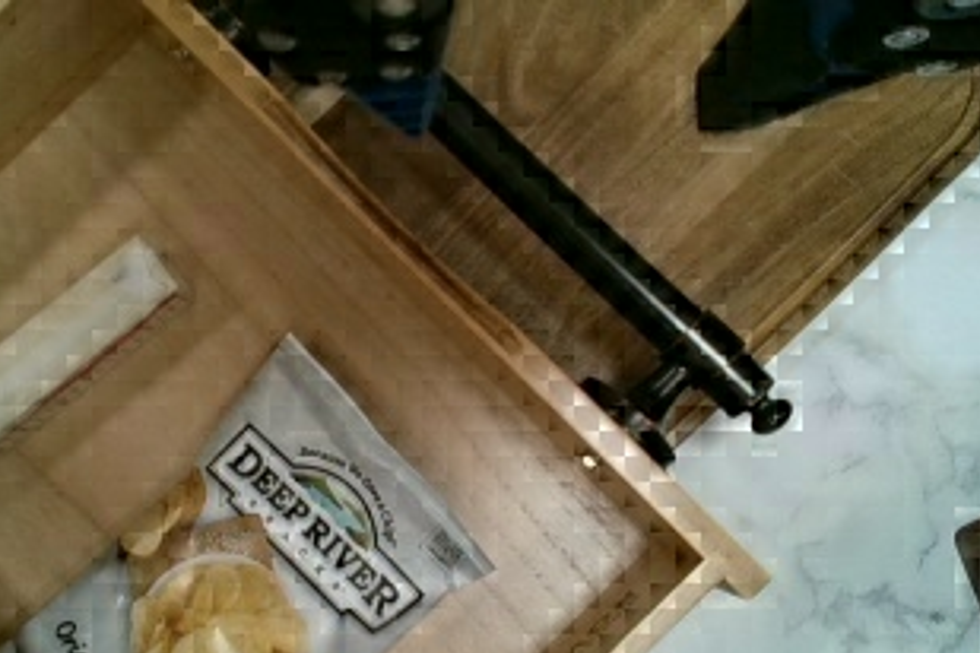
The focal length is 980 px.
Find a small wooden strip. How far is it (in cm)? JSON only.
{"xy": [52, 340], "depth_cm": 41.2}
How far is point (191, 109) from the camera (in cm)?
46.1
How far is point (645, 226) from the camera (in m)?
0.448
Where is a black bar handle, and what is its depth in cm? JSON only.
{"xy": [591, 252], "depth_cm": 37.8}
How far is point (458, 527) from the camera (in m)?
0.419
